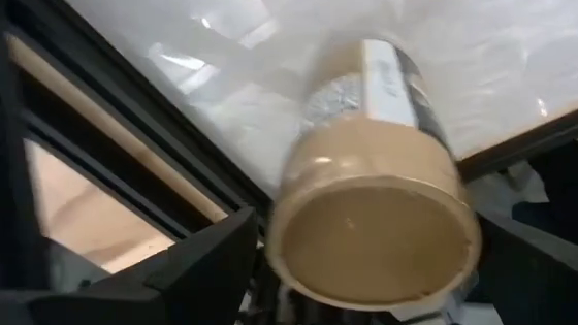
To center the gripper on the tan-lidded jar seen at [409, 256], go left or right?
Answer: Right
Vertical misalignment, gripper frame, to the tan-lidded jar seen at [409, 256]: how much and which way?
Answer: Down: 0.4 centimetres
